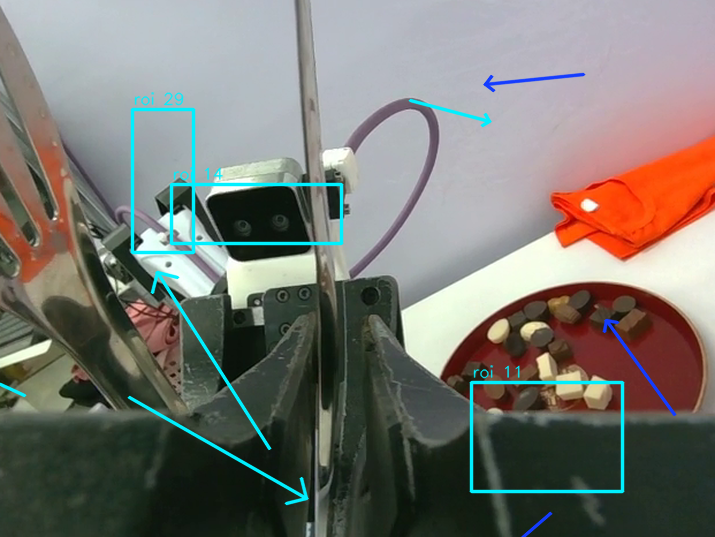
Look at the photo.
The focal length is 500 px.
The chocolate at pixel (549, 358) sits fifty-nine centimetres from the camera.
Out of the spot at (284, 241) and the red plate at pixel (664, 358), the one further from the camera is the red plate at pixel (664, 358).
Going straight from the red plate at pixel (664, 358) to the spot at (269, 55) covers sixty-three centimetres.
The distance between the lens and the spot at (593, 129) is seventy-seven centimetres.
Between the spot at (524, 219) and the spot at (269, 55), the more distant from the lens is the spot at (524, 219).
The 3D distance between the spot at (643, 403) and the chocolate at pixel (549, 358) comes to eleven centimetres.
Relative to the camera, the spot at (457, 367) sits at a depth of sixty-eight centimetres.
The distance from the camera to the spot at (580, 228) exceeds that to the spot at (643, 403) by twenty-six centimetres.
